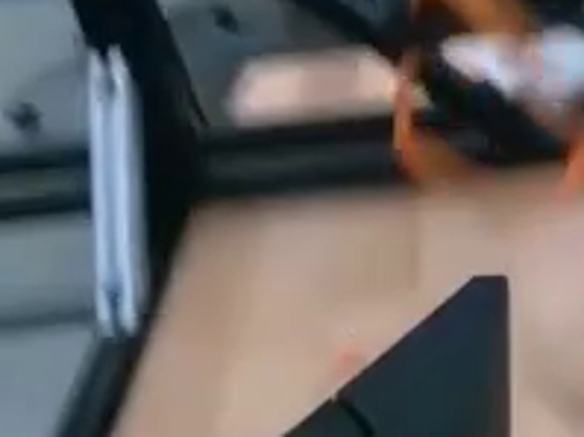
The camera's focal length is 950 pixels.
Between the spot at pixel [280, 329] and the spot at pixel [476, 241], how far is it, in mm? about 119 mm
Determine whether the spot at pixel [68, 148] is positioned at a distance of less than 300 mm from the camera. no
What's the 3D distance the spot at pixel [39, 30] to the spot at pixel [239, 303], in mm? about 2695 mm
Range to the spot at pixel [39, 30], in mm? about 3078 mm
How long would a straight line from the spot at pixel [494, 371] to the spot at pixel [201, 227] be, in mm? about 539 mm
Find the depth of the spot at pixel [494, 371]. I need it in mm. about 82 mm
